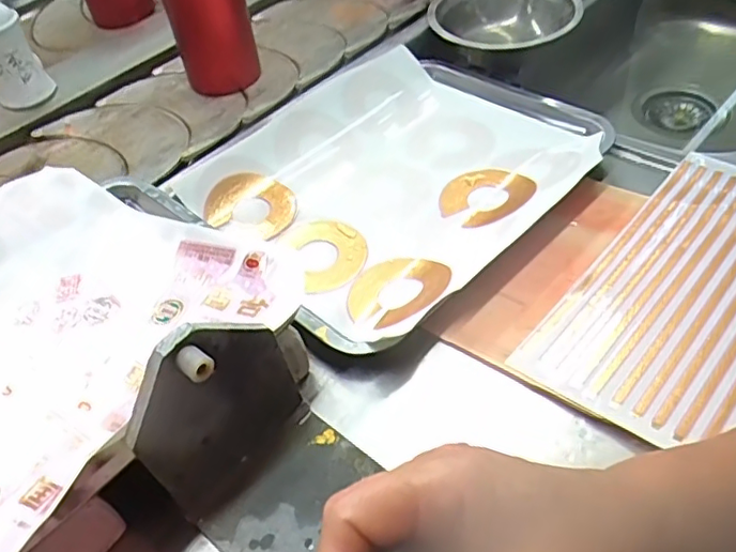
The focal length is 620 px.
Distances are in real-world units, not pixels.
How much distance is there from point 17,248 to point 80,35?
0.48m

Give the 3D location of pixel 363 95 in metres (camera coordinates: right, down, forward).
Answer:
(-0.005, -0.197, 0.682)

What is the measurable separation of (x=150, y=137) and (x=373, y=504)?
565 mm

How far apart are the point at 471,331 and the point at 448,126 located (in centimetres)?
27.2

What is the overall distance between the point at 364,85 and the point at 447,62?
10.8 cm

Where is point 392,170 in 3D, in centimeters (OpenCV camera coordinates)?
(2.3, -10.3, 60.9)

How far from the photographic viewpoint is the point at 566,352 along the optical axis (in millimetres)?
430

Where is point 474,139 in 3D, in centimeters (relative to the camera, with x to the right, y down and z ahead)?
(10.7, -13.7, 62.7)

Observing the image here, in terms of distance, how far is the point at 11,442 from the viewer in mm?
394

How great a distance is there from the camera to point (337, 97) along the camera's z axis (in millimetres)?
668

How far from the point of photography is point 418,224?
56.0 cm

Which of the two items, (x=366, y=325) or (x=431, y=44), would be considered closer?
(x=366, y=325)

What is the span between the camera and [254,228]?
583 millimetres

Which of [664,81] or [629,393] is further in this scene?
[664,81]

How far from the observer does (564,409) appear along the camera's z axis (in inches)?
16.21

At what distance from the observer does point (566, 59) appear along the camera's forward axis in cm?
64.9

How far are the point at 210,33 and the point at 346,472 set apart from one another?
502mm

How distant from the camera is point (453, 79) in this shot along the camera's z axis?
0.72 m

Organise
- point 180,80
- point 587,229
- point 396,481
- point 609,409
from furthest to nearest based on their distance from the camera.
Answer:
point 180,80 → point 587,229 → point 609,409 → point 396,481

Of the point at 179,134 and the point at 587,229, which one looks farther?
the point at 179,134

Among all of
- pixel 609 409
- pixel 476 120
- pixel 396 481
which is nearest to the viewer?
pixel 396 481

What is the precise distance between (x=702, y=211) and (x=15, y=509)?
521mm

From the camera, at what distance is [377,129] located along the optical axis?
0.65m
